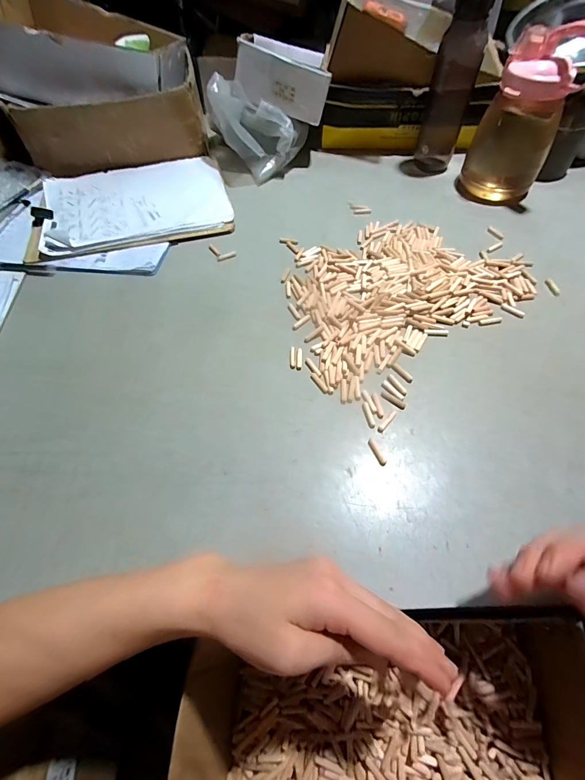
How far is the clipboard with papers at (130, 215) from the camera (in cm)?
58.3
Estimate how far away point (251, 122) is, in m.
0.560
